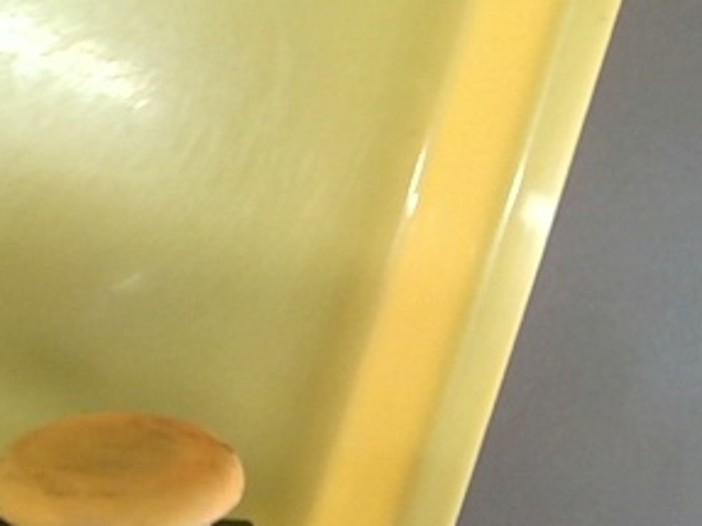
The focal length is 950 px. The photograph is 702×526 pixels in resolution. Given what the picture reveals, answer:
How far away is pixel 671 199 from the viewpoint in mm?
290

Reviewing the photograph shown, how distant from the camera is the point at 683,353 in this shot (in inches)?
11.74

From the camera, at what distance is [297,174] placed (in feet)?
0.81

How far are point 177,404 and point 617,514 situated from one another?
139 millimetres

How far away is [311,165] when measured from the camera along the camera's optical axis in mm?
247

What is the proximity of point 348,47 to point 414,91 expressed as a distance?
0.02 metres

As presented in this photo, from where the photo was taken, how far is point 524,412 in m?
0.28

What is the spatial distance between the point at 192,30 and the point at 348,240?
68 millimetres

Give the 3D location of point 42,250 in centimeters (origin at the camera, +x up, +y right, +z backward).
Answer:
(0.3, -7.5, -22.3)

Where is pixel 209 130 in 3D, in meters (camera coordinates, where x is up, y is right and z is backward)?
(0.033, -0.036, -0.236)

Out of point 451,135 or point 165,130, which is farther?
point 451,135

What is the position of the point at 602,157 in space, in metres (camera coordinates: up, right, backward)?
(0.030, 0.069, -0.280)

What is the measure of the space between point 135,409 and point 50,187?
6.0 centimetres

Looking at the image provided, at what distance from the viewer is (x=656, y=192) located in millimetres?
288

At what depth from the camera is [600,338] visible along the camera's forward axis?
28.7 centimetres

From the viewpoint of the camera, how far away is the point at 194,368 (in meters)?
0.24

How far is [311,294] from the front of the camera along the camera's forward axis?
0.25 m

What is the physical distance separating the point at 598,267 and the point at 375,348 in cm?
7.4

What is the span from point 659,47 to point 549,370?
9.6cm
